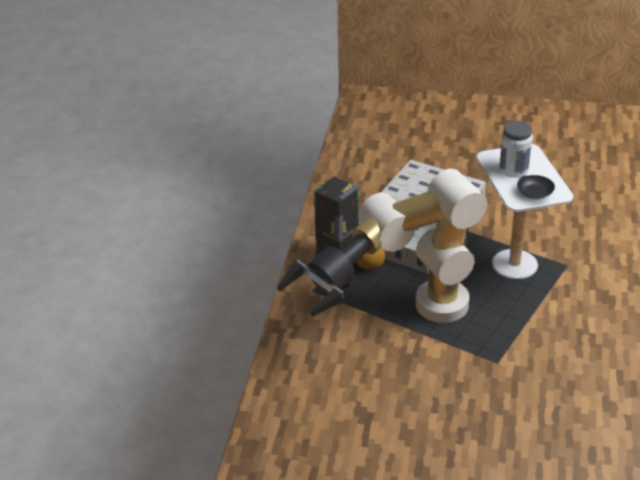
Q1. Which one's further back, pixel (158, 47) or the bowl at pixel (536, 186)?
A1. Pixel (158, 47).

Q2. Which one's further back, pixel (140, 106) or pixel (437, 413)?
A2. Pixel (140, 106).

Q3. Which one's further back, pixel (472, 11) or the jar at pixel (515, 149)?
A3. Pixel (472, 11).

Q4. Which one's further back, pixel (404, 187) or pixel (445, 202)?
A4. Pixel (404, 187).

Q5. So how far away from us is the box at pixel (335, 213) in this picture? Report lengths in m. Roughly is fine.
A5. ~2.6 m.

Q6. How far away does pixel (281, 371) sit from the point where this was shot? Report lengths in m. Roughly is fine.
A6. ~2.4 m.

